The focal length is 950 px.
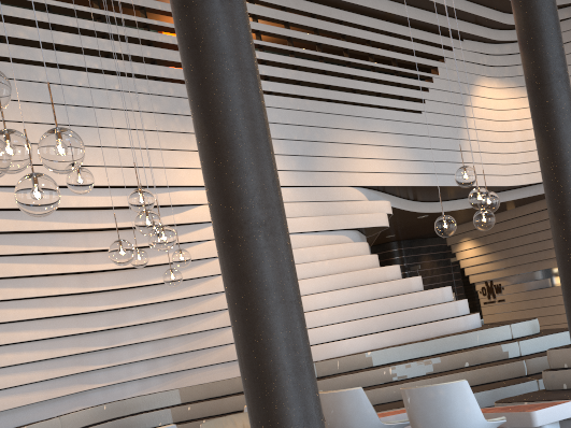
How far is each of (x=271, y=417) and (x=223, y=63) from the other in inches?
68.3

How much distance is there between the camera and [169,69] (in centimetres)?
976

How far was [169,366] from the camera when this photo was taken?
9.67 metres

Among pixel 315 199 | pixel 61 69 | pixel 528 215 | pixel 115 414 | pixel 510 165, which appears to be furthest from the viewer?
pixel 528 215

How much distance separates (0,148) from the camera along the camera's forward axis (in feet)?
11.9

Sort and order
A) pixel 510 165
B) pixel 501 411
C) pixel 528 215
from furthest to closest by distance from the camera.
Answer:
pixel 528 215 → pixel 510 165 → pixel 501 411

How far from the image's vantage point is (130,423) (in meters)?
9.44

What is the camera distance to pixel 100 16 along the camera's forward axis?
9316 mm

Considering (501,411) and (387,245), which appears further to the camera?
(387,245)

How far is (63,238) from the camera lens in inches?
335

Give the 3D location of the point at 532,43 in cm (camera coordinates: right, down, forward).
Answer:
(213, -145, 837)

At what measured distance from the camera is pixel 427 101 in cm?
1393

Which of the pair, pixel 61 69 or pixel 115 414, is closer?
pixel 61 69

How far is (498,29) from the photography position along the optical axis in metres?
15.9

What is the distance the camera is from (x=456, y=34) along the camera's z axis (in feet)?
49.4

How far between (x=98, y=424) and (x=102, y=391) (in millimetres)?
334

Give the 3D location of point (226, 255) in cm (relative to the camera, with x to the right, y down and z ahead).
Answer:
(-29, 21, 471)

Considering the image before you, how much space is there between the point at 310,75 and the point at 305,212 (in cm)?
175

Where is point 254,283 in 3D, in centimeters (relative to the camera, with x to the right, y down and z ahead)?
(-15, 34, 464)

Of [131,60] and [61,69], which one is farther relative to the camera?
[131,60]

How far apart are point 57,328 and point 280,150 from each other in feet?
11.7

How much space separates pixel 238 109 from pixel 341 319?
18.9 ft

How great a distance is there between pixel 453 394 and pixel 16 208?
3914mm
